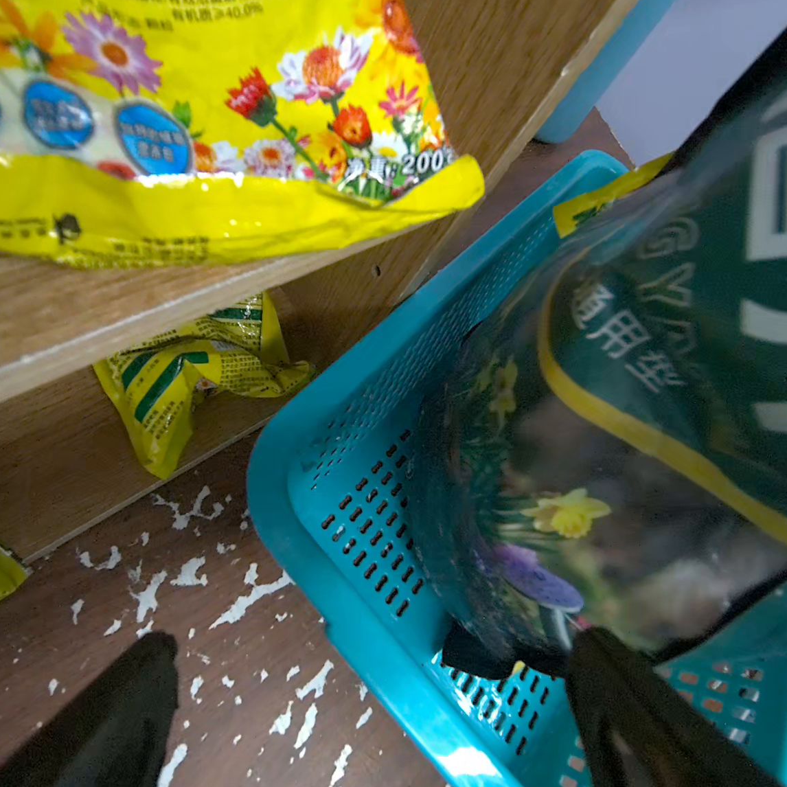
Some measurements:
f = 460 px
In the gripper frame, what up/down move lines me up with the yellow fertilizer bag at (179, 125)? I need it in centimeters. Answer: It's 9.1 centimeters up in the gripper's frame.
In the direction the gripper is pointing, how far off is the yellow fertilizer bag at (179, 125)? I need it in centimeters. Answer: Close to 3.8 centimeters.
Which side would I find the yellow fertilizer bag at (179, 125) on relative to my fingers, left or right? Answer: Left.
